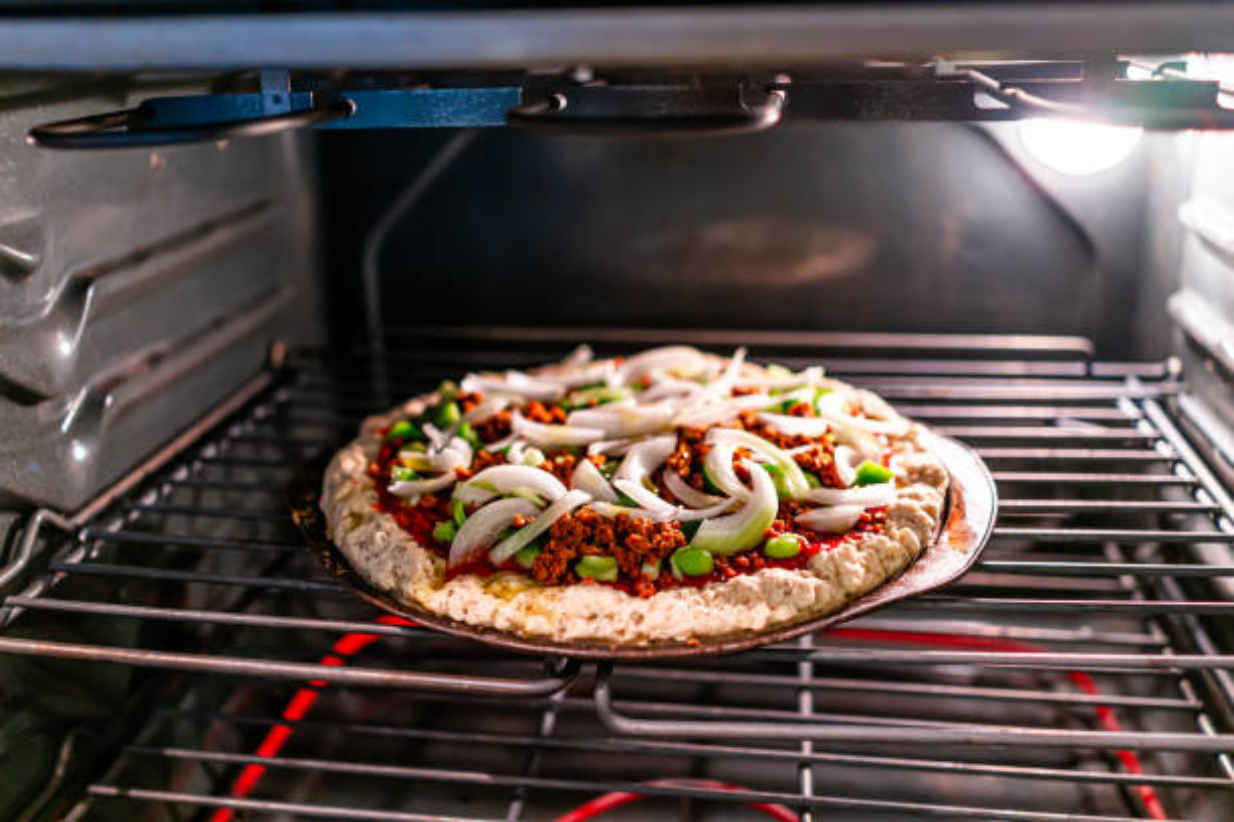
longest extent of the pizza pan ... 32.8cm.
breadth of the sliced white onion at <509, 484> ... 1.3cm.
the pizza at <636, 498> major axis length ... 31.8cm.
